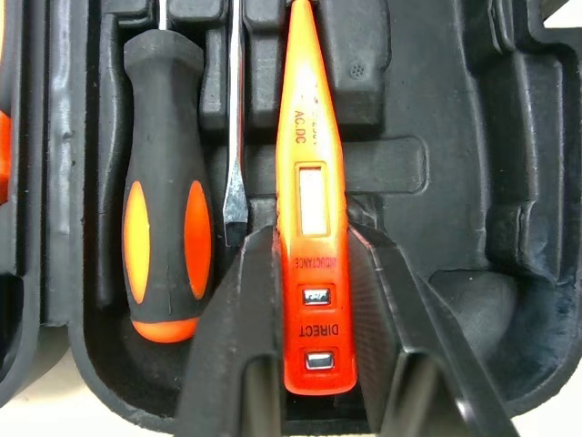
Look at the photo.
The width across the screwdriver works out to 23 mm.
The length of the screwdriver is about 89 mm.
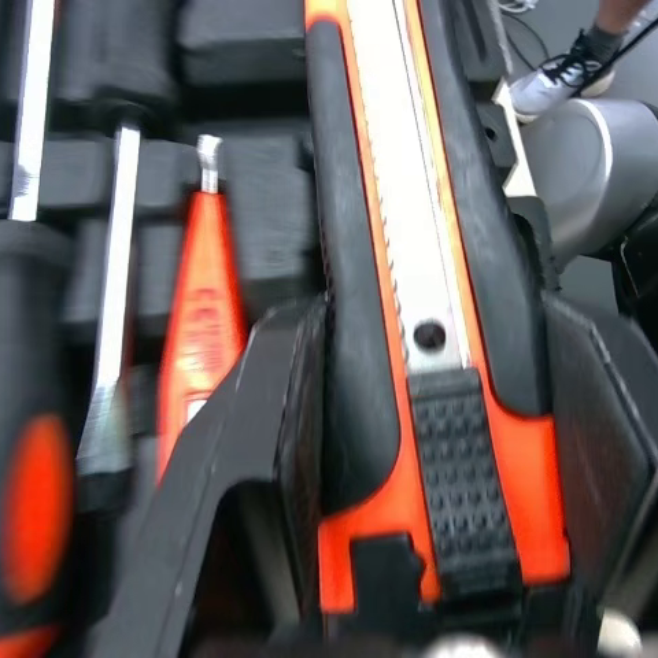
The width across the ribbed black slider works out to 11 mm.
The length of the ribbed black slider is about 34 mm.
